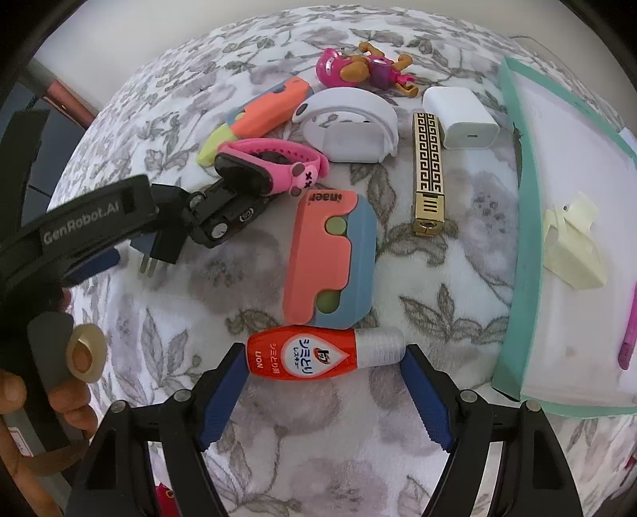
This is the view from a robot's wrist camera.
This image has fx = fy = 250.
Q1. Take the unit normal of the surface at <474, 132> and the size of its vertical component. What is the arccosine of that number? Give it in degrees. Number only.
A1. 88

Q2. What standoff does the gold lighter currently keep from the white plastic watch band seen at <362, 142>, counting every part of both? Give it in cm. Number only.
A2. 1.0

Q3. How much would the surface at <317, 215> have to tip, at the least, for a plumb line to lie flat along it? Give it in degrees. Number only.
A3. 87

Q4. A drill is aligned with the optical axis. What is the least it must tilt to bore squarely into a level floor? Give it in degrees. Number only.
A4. 19

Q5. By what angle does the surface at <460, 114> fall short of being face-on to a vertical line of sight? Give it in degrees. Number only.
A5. 4

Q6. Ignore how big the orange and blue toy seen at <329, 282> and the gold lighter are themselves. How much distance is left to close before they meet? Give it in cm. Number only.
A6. 2.0

